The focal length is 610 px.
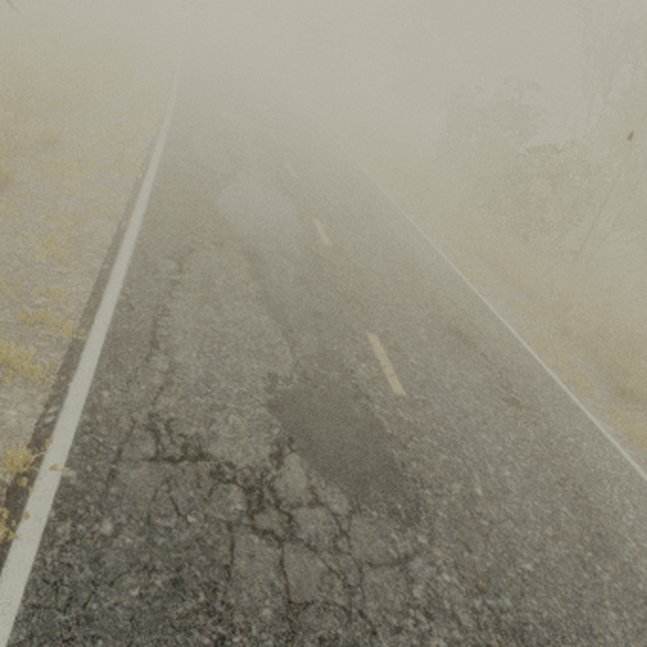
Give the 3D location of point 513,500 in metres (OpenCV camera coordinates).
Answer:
(1.89, 1.79, 6.57)

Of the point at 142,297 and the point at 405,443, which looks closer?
the point at 405,443

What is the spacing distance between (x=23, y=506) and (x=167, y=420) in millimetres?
1557

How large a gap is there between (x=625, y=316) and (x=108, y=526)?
14.9m

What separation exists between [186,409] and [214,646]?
2.33 metres

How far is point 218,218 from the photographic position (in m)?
10.9

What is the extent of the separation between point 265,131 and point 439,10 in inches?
1250

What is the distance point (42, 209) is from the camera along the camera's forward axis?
880 centimetres

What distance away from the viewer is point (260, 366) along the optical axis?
6864mm

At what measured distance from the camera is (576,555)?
620cm

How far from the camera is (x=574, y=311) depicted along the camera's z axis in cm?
1455

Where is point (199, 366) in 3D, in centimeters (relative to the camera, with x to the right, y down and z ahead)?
(-136, 45, 640)

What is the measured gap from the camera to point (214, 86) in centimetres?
2712

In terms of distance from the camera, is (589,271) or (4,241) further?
(589,271)

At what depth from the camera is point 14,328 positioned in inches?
236

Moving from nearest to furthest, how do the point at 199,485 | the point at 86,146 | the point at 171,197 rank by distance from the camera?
the point at 199,485
the point at 171,197
the point at 86,146

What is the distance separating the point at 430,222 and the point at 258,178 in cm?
666

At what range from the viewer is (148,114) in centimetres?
1686

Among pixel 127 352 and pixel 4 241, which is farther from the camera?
pixel 4 241

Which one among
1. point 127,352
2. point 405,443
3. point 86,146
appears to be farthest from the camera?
point 86,146
